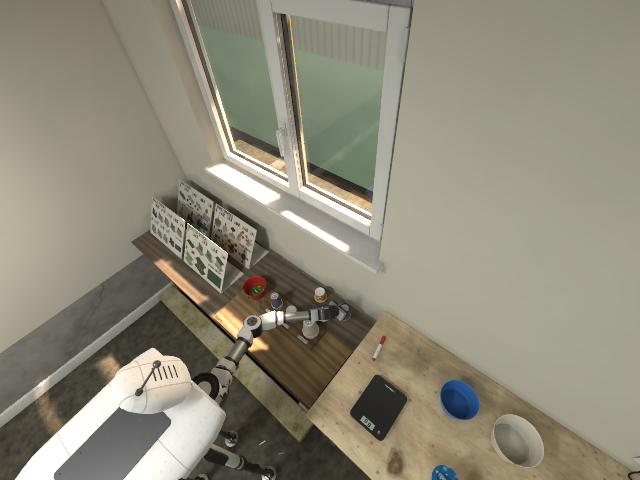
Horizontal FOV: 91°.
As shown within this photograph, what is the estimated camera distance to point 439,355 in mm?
1506

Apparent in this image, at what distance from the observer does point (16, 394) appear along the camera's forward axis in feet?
7.351

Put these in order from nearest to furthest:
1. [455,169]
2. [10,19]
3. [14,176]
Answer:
1. [455,169]
2. [10,19]
3. [14,176]

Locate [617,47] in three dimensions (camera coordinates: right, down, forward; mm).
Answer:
(515, -333, 541)

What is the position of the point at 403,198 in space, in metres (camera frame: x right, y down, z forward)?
(0.292, -0.145, 1.093)

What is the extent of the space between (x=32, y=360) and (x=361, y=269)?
8.003ft

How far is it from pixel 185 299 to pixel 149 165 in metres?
1.192

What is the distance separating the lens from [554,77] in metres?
0.622

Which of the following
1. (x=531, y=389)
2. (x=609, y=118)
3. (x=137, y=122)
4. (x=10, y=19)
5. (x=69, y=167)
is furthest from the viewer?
(x=137, y=122)

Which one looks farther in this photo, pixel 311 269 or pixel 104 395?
pixel 311 269

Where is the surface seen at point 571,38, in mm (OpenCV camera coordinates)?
(460, -369, 572)

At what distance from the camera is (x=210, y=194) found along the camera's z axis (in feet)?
7.802

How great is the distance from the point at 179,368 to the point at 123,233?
1689 mm

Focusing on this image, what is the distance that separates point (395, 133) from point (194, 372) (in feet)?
7.555

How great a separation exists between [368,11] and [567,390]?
143.8cm

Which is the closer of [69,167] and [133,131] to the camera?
[69,167]

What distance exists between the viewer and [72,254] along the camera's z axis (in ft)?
6.866

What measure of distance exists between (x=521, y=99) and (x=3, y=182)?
2329mm

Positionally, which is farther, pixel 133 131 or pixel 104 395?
pixel 133 131

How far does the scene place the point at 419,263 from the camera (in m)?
1.255

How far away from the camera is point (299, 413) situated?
2125 mm

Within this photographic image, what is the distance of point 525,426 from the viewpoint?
1.254 m

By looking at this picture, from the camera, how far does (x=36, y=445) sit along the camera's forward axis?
2160mm
